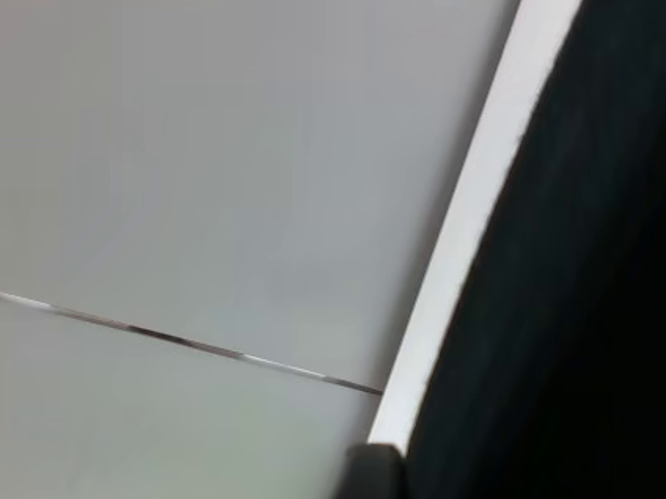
How far from the camera would you say pixel (231, 131) is in centimeters?
=> 65.8 centimeters
Pixel (120, 295) is how far from pixel (483, 104) in centimeters?
=> 33.5 centimeters
Is pixel (333, 80) further away from the camera than pixel (51, 225)? Yes or no?
=> Yes
Quick one: pixel (483, 104) nearer the lens than pixel (120, 295)? Yes or no?
=> No
How far into the scene is pixel (226, 254), counting from the camera in centimeters?
=> 67.8 centimeters
How far do you reckon pixel (226, 254) is from pixel (231, 131) in centimeters?
=> 8.7 centimeters
